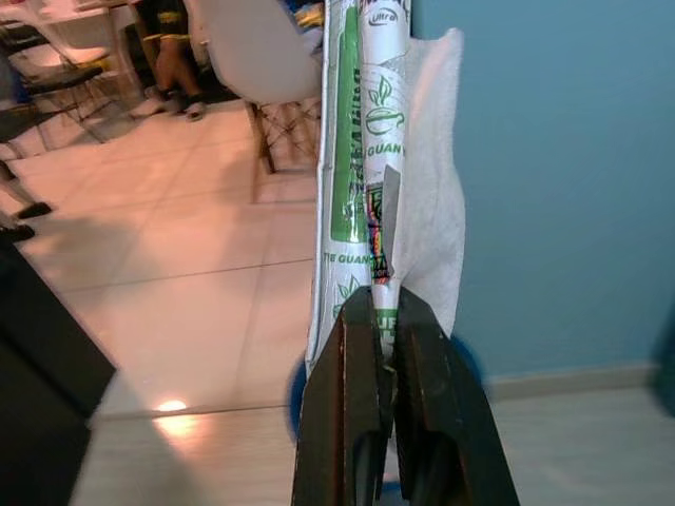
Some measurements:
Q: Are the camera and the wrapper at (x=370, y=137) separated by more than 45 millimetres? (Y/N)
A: Y
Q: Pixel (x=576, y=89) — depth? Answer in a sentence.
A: Measured from the camera, pixel (x=576, y=89) is 482 millimetres away.
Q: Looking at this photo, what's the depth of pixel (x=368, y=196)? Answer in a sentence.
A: The z-distance from the camera to pixel (x=368, y=196) is 104 millimetres.
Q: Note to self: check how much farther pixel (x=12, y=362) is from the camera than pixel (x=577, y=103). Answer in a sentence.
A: How much farther pixel (x=12, y=362) is than pixel (x=577, y=103) from the camera: 313 millimetres.
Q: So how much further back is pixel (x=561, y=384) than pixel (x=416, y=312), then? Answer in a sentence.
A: Pixel (x=561, y=384) sits deeper in the scene than pixel (x=416, y=312), by 767 millimetres.
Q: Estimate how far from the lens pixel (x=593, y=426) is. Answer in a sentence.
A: The estimated depth of pixel (x=593, y=426) from the camera is 821 millimetres.
